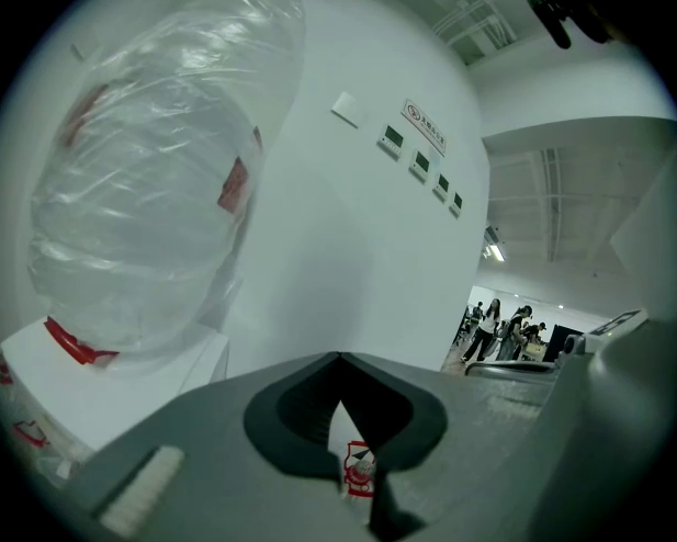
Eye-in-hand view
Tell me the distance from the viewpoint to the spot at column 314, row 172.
32.2 cm or so.
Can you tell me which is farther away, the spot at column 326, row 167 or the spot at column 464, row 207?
Farther: the spot at column 464, row 207
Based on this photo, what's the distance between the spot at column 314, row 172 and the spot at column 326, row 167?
About 3.3 cm, straight-line.
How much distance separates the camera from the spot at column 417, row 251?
I'd estimate 48.9 cm.
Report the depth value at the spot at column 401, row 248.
About 45.7 cm from the camera.
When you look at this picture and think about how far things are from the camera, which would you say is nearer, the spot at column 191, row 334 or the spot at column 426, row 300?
The spot at column 191, row 334 is closer to the camera.
